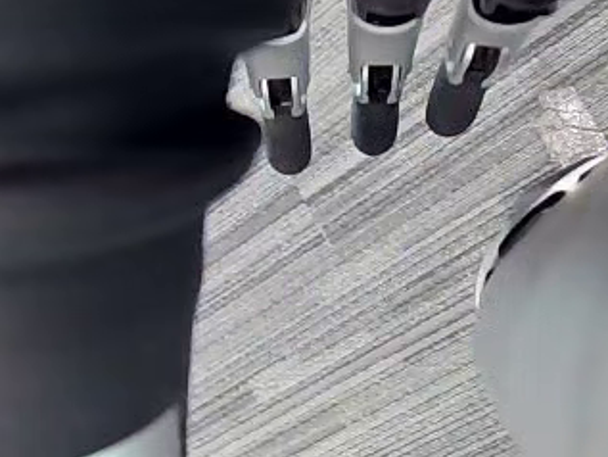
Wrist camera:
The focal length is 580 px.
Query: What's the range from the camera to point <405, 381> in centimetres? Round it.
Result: 61
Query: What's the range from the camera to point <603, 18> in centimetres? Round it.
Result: 56
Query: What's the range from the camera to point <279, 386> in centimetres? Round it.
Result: 66
